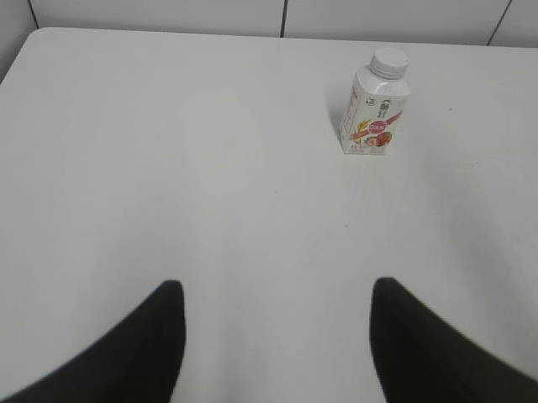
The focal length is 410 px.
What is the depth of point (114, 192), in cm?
41.5
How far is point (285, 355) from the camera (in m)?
0.32
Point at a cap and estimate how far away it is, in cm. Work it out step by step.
Position in the image: (389, 62)
Opposite edges: (372, 57), (406, 68)
Size in pixels = sqrt((406 - 372)**2 + (68 - 57)**2) = 36 px
Actual size ~ 3.4 cm
Depth = focal length * actual size / size in pixels = 410 * 3.4 / 36 = 38.7 cm
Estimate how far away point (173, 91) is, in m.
0.53
